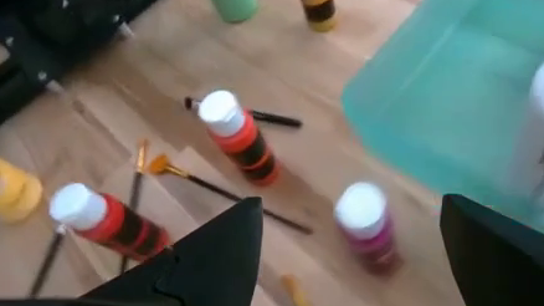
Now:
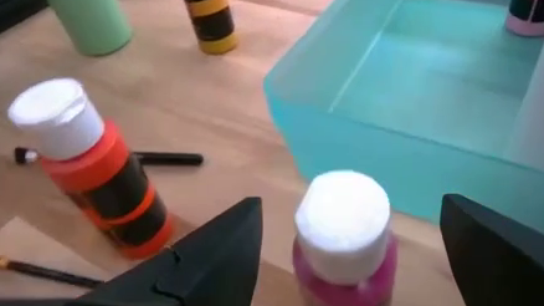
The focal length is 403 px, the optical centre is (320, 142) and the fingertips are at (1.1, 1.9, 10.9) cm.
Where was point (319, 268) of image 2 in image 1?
[347, 231]
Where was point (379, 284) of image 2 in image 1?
[380, 241]
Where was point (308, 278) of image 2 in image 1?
[343, 233]
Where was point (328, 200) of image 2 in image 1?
[352, 203]
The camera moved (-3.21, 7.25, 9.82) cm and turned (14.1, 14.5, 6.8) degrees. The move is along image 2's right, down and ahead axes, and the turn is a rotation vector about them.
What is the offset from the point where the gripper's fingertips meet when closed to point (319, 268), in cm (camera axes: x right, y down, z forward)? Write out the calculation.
Match in image 1: (347, 231)
Lens distortion: small
With the camera's turn undone = (347, 231) rotated by (-14.1, -14.5, -6.8) degrees = (260, 348)
Parallax in y = 348 - 268 = 80 px
Pixels from centre = 348 - 142 = 206 px
Depth = (focal length · move down - pixels from centre · move ahead) / parallax = (403 · 7.25 - 206 · 9.82) / 80 = (2921.75 - 2022.92) / 80 = 898.83 / 80 = 11.2 cm
Right of the camera = (x - centre x) · depth / focal length = (319 - 320) · 11.2 / 403 = 0.0 cm
Down from the camera = (y - centre y) · depth / focal length = (268 - 142) · 11.2 / 403 = 3.5 cm
Offset = (right, down, depth) - fingertips = (0.0, 3.5, 11.2) - (1.1, 1.9, 10.9) = (-1.1, 1.6, 0.3) cm
Between the fingers? maybe
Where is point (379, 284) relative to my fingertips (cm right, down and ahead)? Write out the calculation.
Match in image 1: (380, 241)
Lens distortion: small
With the camera's turn undone = (380, 241) rotated by (-14.1, -14.5, -6.8) degrees = (297, 351)
Parallax in x = 297 - 379 = -82 px
Pixels from centre = 297 - 320 = -23 px
Depth = (focal length · move right - pixels from centre · move ahead) / parallax = (403 · (-3.21) - (-23) · 9.82) / (-82) = (-1293.63 - (-225.86)) / (-82) = -1067.77 / (-82) = 13.0 cm
Right of the camera = (x - centre x) · depth / focal length = (379 - 320) · 13.0 / 403 = 1.9 cm
Down from the camera = (y - centre y) · depth / focal length = (284 - 142) · 13.0 / 403 = 4.6 cm
Offset = (right, down, depth) - fingertips = (1.9, 4.6, 13.0) - (1.1, 1.9, 10.9) = (0.8, 2.7, 2.1) cm
Between the fingers? no
